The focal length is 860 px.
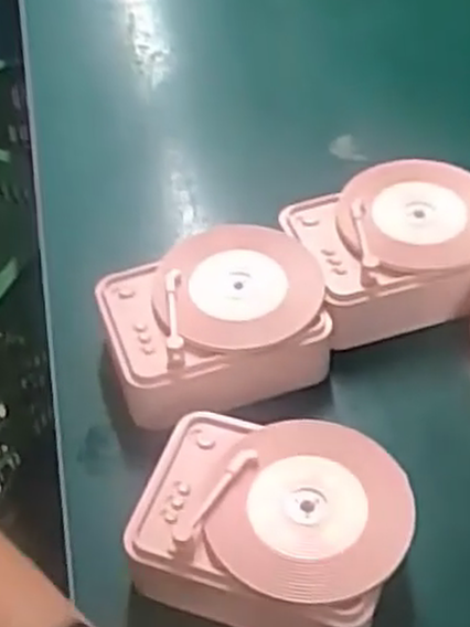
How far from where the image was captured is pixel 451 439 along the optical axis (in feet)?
1.629

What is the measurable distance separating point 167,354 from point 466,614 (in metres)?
0.210

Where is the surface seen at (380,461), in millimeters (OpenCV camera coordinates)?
(72, 74, 426)

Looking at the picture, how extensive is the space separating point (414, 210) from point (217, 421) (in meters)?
0.201

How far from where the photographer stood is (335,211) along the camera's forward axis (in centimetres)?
56.4

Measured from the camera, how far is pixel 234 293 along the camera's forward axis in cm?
51.9

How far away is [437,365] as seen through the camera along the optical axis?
0.536 metres

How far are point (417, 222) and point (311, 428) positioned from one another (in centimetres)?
18.1

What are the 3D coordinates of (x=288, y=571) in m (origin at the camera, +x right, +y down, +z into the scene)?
(0.025, 0.120, 0.391)

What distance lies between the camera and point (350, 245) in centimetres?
54.8

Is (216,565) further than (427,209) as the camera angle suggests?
No

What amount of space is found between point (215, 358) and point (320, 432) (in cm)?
7.8

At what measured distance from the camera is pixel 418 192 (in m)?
0.566

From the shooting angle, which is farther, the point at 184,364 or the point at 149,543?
the point at 184,364

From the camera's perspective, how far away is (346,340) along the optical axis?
535mm

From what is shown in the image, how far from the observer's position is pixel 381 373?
21.03 inches

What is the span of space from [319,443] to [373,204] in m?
0.192

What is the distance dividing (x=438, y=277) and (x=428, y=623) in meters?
0.207

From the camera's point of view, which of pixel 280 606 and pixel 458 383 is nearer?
pixel 280 606

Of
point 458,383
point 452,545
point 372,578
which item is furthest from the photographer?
point 458,383

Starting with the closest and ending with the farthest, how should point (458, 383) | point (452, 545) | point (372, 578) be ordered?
point (372, 578) → point (452, 545) → point (458, 383)

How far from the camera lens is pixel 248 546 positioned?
40.2cm

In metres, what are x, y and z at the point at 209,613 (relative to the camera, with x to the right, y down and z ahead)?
(-0.013, 0.150, 0.418)
